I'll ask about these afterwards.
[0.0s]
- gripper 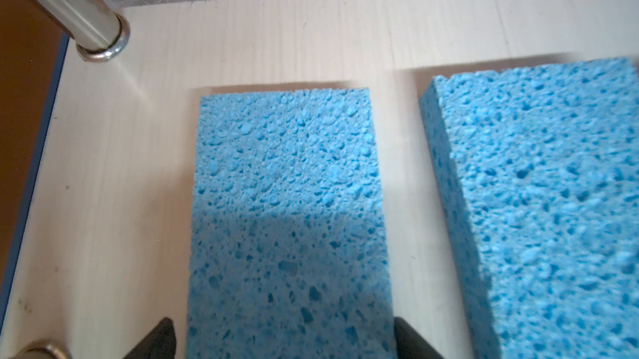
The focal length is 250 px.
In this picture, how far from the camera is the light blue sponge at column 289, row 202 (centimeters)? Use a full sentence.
The light blue sponge at column 289, row 202 sits 10.1 centimetres from the camera.

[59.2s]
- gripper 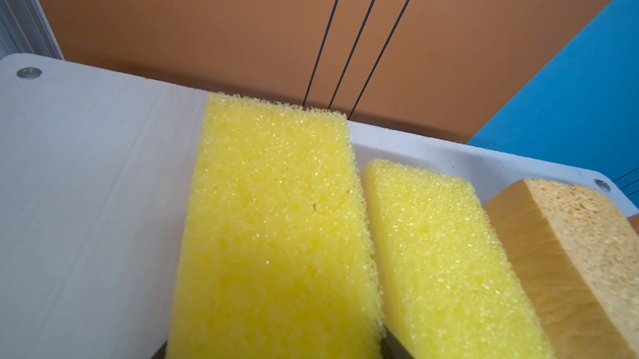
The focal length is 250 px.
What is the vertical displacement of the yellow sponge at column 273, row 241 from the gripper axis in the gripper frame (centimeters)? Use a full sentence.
Aligning the fingers with the yellow sponge at column 273, row 241, as seen in the wrist camera, takes a vertical move of 3.3 centimetres up.

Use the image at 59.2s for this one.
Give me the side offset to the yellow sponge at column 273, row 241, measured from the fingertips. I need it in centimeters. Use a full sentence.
To line the gripper up with the yellow sponge at column 273, row 241, it needs to move 0.2 centimetres to the left.

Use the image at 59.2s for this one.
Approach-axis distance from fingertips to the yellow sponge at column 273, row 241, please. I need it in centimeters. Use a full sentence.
The approach depth from the fingertips to the yellow sponge at column 273, row 241 is about 0.9 centimetres.

